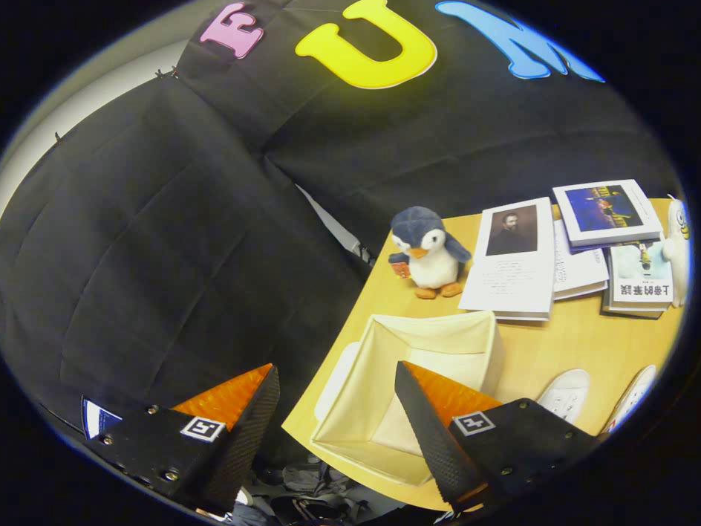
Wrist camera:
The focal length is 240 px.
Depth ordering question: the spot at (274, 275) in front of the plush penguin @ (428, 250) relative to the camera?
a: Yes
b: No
b

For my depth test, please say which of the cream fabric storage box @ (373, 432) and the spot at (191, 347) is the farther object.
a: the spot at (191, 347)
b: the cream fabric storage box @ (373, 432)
a

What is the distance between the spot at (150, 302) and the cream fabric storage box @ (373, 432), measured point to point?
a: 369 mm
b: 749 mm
b

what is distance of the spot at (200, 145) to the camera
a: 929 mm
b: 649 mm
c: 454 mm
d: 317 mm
b

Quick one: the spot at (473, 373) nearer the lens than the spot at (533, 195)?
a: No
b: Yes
b

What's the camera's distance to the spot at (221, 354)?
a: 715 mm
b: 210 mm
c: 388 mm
a

